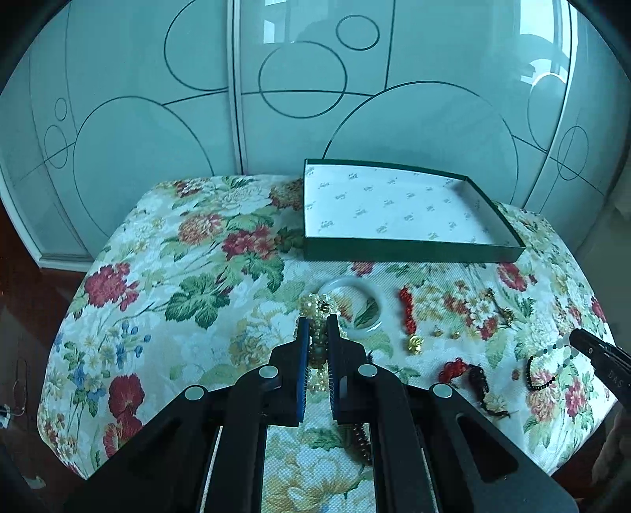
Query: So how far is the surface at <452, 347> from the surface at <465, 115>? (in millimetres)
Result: 427
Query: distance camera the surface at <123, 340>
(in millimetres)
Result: 185
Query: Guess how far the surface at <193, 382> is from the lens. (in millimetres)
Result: 170
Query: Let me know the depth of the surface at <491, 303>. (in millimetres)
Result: 240
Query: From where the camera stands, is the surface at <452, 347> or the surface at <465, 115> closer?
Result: surface at <452, 347>
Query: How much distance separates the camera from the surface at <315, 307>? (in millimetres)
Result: 126
